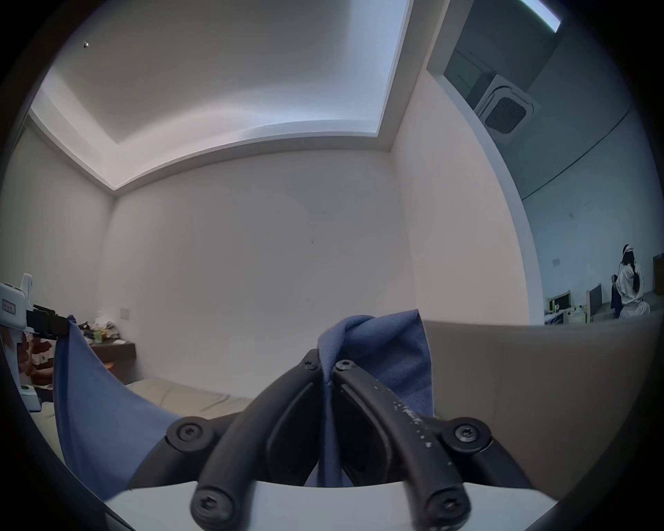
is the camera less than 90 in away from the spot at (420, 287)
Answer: yes
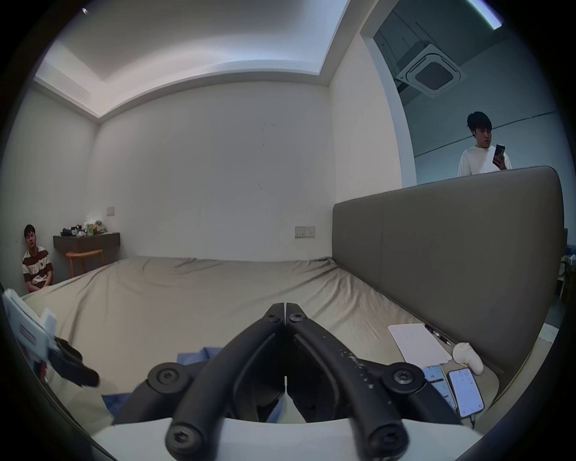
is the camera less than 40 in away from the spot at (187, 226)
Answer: no
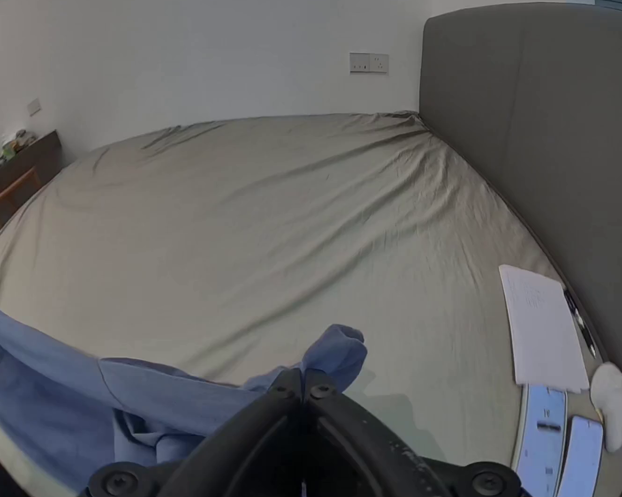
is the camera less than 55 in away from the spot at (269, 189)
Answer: yes
